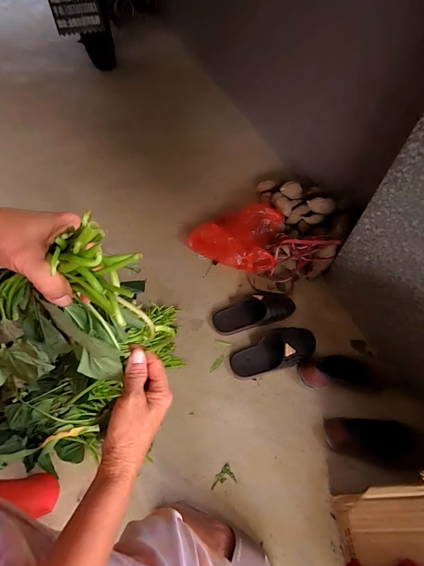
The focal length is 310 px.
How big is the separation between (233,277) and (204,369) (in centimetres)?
33.5

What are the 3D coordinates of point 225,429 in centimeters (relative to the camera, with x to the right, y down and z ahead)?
(3.4, 36.5, 76.9)

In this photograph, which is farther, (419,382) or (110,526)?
(419,382)

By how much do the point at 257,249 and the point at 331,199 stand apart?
357 millimetres

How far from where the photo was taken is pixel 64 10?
1.590 m

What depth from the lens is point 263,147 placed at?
2.051 m

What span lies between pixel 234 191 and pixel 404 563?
1345 millimetres

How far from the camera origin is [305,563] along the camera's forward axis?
0.624 meters

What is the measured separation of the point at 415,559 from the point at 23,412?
718 mm

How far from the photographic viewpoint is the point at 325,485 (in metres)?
0.708

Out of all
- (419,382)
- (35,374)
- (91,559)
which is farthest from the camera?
(419,382)

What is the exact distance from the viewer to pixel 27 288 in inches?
11.04

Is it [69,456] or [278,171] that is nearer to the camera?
[69,456]

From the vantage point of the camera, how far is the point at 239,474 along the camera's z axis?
2.329ft

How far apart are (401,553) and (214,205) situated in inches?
50.62

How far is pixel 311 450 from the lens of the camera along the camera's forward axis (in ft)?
2.463

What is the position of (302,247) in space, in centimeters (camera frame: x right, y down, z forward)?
(31.0, -12.1, 105.4)

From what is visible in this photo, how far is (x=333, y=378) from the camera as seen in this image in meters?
0.798

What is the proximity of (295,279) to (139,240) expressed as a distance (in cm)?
57.1

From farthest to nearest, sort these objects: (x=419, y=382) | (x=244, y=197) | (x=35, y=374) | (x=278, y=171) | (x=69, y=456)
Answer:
1. (x=278, y=171)
2. (x=244, y=197)
3. (x=419, y=382)
4. (x=69, y=456)
5. (x=35, y=374)

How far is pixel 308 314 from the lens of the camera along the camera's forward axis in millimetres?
1026

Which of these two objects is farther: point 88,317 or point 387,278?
point 387,278

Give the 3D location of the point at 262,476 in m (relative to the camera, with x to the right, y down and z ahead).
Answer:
(0.116, 0.444, 0.710)
